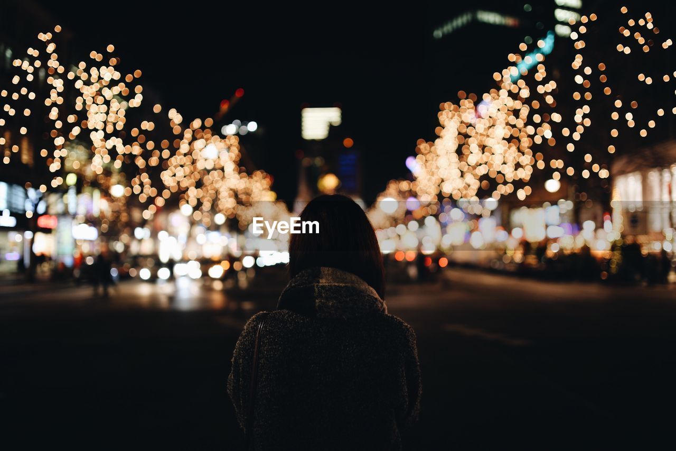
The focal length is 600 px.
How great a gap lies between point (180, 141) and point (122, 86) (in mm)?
13380

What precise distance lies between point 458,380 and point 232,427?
3571 millimetres

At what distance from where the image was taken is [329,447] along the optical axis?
91.6 inches

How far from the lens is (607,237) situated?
44438 mm

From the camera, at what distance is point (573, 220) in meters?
41.0

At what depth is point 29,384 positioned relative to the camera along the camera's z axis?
28.4 ft

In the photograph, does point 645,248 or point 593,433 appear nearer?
point 593,433

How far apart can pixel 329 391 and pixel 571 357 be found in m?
9.21

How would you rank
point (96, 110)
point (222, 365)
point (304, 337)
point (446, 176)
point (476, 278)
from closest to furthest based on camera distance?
point (304, 337), point (222, 365), point (96, 110), point (476, 278), point (446, 176)

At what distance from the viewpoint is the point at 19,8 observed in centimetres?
4000

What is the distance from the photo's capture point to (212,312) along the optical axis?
737 inches

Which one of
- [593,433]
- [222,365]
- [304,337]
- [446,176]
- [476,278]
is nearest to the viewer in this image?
[304,337]

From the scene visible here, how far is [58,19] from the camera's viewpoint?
44406mm

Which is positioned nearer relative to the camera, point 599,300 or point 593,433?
point 593,433

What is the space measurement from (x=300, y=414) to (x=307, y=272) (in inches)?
22.2

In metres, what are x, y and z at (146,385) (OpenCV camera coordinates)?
(-2.70, 2.26, 8.49)

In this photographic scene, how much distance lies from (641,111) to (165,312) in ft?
92.0

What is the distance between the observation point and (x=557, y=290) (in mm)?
28453

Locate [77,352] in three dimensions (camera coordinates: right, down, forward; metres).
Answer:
(-4.92, 2.40, 11.38)

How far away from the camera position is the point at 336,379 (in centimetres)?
236

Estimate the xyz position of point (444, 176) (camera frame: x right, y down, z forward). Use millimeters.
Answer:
(10287, -4748, 58188)

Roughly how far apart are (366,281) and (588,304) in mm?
20172
